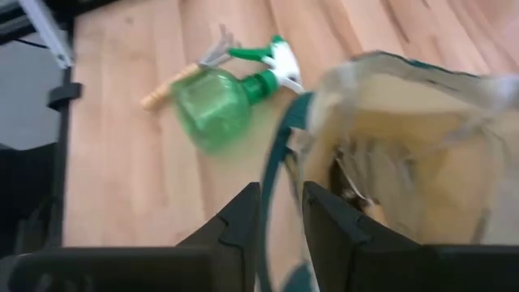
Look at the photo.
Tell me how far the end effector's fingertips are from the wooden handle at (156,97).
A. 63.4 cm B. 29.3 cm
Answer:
B. 29.3 cm
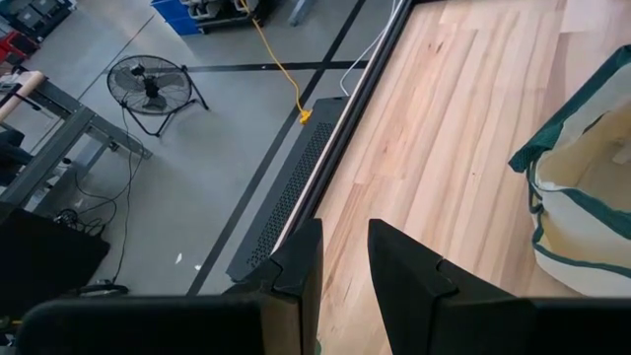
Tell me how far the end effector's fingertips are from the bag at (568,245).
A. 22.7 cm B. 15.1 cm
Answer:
A. 22.7 cm
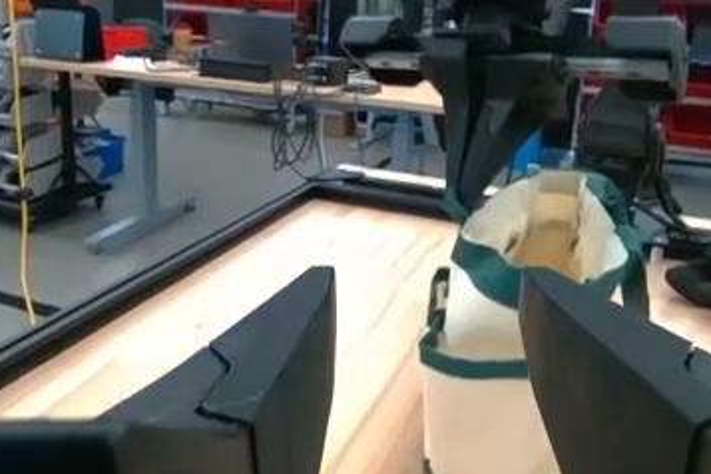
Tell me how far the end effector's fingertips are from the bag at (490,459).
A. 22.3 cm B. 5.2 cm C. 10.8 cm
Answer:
A. 22.3 cm
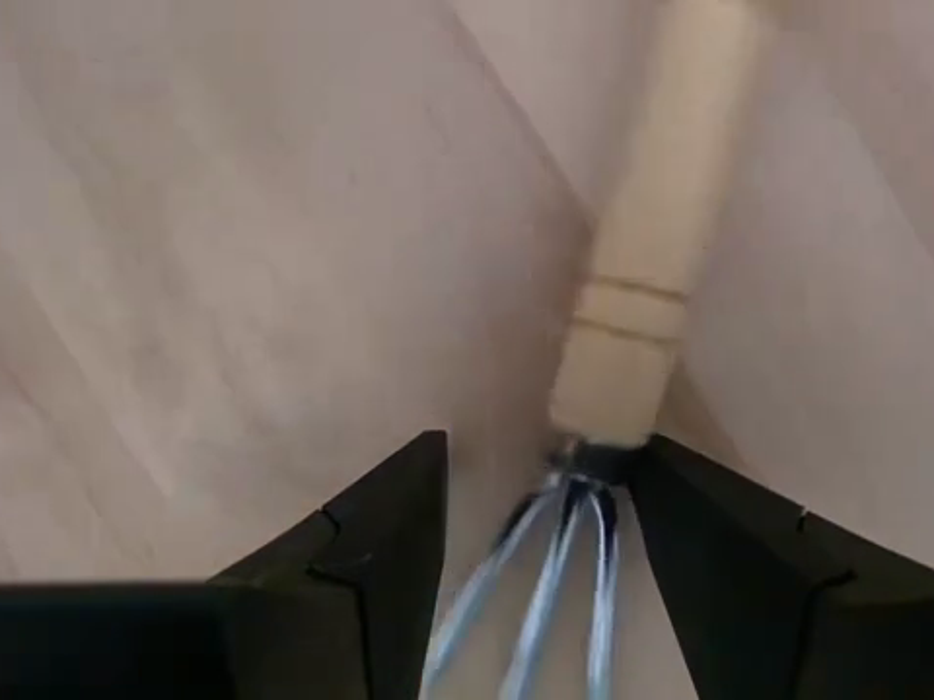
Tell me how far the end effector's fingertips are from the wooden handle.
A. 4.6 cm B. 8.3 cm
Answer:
A. 4.6 cm
